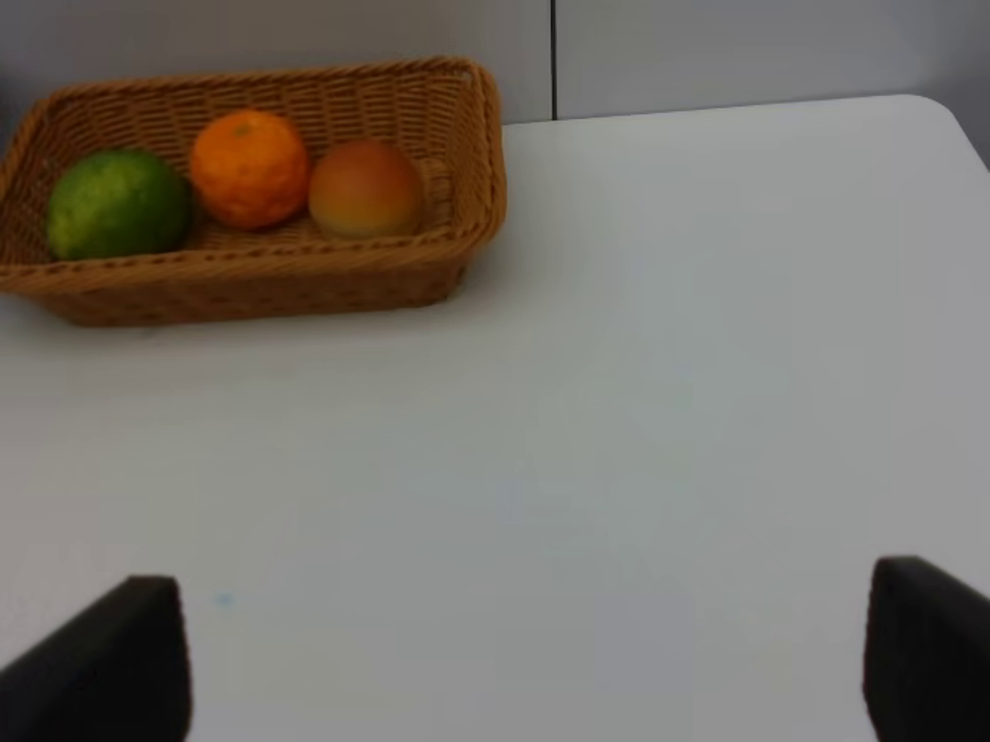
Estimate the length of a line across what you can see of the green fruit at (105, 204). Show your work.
True size: about 8.1 cm
Opposite edges: (49, 209), (192, 197)
Size in the image = sqrt((192 - 49)^2 + (209 - 197)^2) = 144 px
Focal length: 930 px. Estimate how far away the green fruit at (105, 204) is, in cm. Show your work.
Depth = focal length * true size / size in the image = 930 * 8.1 / 144 = 52.3 cm
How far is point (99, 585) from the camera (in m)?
0.442
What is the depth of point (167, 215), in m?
0.556
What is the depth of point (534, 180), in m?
0.638
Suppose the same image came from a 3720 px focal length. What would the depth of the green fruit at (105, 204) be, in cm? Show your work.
Depth = focal length * true size / size in the image = 3720 * 8.1 / 144 = 209.2 cm
